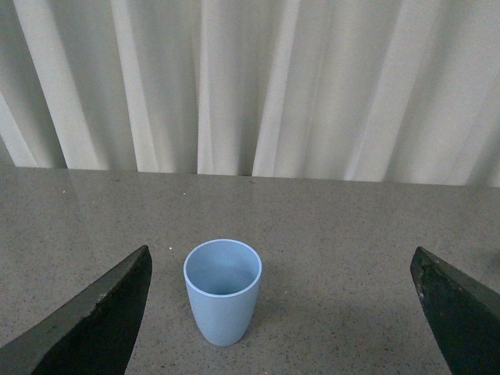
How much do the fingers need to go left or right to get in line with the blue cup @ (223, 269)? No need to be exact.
Centering the tool tip on the blue cup @ (223, 269) calls for a sideways translation of 4 cm left.
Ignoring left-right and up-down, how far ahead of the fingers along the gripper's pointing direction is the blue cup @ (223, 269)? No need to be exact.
The along-axis distance from the fingertips to the blue cup @ (223, 269) works out to 20 cm.
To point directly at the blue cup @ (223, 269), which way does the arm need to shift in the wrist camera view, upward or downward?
Seen from the hand camera, aiming at the blue cup @ (223, 269) calls for a shift down.
